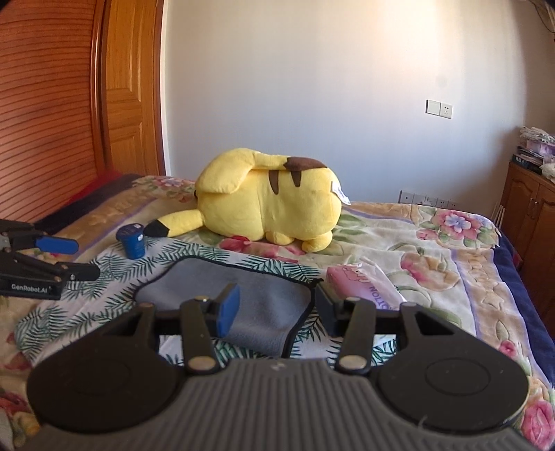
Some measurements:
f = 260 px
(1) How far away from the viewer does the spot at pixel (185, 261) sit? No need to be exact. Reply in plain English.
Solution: The spot at pixel (185, 261) appears at a camera distance of 0.52 meters.
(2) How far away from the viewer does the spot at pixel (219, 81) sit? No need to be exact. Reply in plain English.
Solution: The spot at pixel (219, 81) appears at a camera distance of 1.51 meters.
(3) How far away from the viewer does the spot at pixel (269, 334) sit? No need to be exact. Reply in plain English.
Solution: The spot at pixel (269, 334) appears at a camera distance of 0.34 meters.
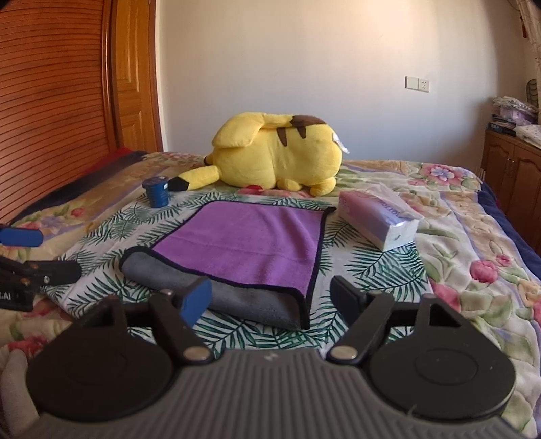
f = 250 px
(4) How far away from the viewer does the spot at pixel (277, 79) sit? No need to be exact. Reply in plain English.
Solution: The spot at pixel (277, 79) appears at a camera distance of 1.50 meters.
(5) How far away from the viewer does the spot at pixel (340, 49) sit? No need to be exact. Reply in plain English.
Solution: The spot at pixel (340, 49) appears at a camera distance of 1.29 meters.
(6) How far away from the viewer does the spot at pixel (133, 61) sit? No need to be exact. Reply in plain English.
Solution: The spot at pixel (133, 61) appears at a camera distance of 1.34 meters.
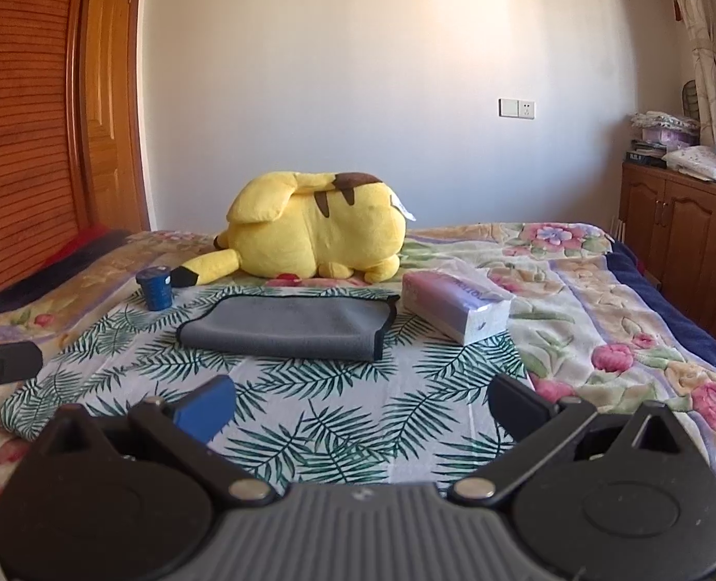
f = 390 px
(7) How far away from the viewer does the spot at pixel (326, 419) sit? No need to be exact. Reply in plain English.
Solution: The spot at pixel (326, 419) appears at a camera distance of 0.37 meters.
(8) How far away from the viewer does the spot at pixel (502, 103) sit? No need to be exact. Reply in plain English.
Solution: The spot at pixel (502, 103) appears at a camera distance of 1.50 meters.
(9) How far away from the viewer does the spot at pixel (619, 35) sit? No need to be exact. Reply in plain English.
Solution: The spot at pixel (619, 35) appears at a camera distance of 1.22 meters.
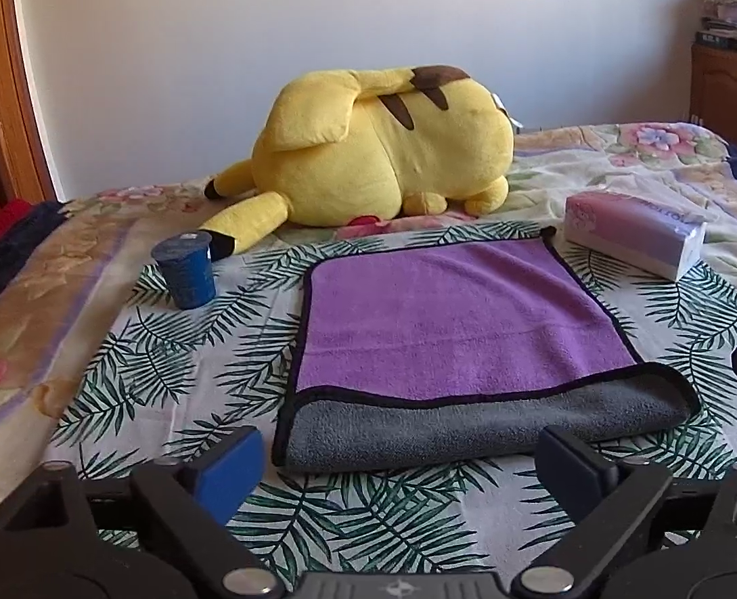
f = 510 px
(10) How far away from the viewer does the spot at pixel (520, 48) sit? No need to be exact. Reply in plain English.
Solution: The spot at pixel (520, 48) appears at a camera distance of 1.53 meters.
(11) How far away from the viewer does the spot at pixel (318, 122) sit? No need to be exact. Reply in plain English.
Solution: The spot at pixel (318, 122) appears at a camera distance of 0.63 meters.
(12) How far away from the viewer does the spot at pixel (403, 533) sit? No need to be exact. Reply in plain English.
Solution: The spot at pixel (403, 533) appears at a camera distance of 0.27 meters.
